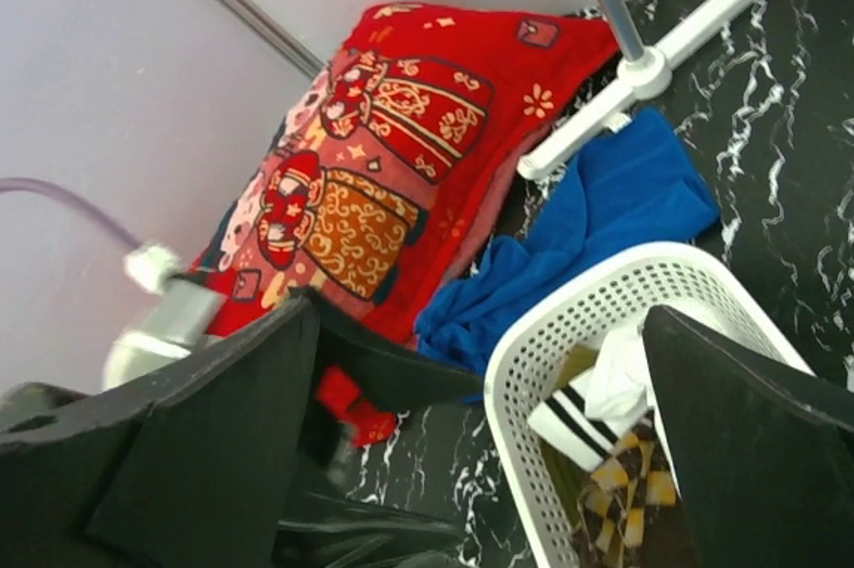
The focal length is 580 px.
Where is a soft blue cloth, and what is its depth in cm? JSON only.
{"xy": [633, 189], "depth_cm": 63.2}
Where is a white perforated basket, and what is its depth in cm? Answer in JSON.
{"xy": [676, 274], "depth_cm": 51.4}
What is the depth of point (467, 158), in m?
0.708
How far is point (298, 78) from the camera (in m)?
1.082
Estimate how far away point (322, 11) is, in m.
0.951
